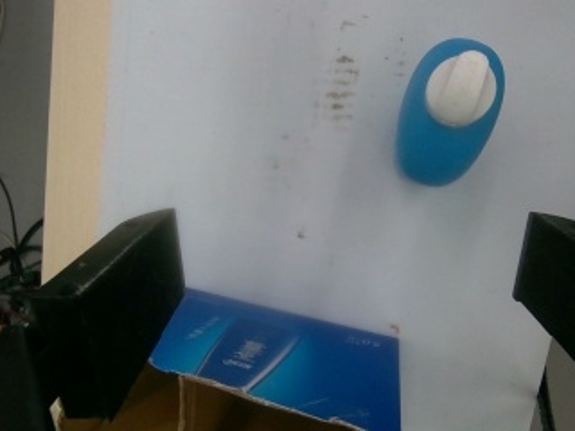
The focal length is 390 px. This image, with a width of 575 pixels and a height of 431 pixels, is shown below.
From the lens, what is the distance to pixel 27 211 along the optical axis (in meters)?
1.284

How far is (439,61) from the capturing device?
0.639 feet

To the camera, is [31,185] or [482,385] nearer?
[482,385]

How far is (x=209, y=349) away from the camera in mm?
315

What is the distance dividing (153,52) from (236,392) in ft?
1.166

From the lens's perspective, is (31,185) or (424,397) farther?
(31,185)

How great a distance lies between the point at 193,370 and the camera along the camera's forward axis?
0.921 ft

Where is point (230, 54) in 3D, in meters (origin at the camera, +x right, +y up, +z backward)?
(-0.058, 0.166, -0.407)

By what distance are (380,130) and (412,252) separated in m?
0.124

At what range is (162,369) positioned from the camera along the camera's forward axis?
0.910 feet

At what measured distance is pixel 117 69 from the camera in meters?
0.442

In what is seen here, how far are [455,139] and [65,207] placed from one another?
0.466 metres

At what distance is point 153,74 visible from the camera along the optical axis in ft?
1.416

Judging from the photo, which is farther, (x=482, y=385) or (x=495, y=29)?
(x=482, y=385)

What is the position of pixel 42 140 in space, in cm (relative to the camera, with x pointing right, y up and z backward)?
(-75.8, 23.1, -124.6)

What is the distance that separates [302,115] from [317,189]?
7.6 centimetres

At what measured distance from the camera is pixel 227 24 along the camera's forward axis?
40.5 cm

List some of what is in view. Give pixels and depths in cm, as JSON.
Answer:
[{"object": "box", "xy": [288, 360], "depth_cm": 31.7}, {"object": "bottle", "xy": [450, 106], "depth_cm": 18.5}]
